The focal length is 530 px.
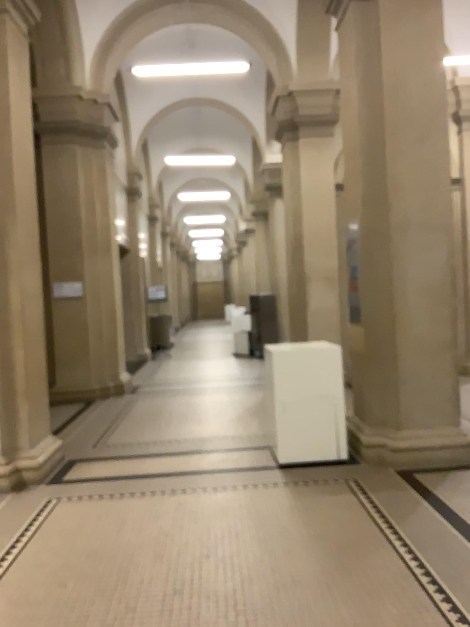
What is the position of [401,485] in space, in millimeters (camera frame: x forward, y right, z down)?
(3930, 1230, 1287)

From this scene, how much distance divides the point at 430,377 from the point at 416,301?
66 centimetres

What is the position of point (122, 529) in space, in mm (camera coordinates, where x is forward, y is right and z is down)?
(3404, -731, 1399)

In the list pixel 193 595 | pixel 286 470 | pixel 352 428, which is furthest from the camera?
pixel 352 428

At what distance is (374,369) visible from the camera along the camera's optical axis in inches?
181

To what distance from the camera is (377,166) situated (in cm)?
449

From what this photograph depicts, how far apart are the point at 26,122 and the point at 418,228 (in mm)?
3448

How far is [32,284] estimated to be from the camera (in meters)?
4.53

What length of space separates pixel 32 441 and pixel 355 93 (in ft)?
13.6

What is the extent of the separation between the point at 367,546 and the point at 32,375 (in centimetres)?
307

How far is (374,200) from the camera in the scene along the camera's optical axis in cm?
448

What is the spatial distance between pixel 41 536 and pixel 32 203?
2.69m

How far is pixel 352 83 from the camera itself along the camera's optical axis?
4.62 m

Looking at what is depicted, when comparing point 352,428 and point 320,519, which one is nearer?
point 320,519

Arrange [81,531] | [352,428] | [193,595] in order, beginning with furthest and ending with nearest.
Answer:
[352,428]
[81,531]
[193,595]

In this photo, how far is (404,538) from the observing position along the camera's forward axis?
10.2ft

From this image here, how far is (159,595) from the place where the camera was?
2.65m

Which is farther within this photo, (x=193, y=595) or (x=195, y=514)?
(x=195, y=514)

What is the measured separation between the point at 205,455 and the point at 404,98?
3543mm

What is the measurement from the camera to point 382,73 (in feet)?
14.7

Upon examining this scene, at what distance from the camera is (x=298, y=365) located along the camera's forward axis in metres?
4.50

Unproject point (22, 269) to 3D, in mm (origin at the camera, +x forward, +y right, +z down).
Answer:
(4445, -1798, -355)

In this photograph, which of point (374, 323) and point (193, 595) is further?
point (374, 323)
